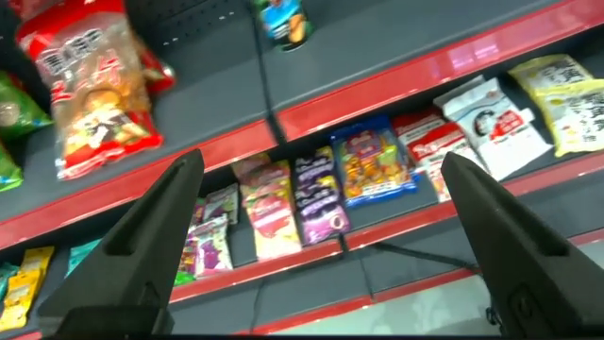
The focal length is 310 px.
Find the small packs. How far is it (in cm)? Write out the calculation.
Location: (321, 189)
Endpoints: (294, 201), (340, 190)
Size in pixels = √((340 - 294)² + (201 - 190)²) = 47 px
Actual size ≈ 12.1 cm
Distance = focal length · actual size / size in pixels = 310 · 12.1 / 47 = 79.8 cm
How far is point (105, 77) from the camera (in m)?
0.436
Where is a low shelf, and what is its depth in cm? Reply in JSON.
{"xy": [425, 71], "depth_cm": 36.9}
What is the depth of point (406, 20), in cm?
40.8
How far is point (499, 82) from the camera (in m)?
0.800
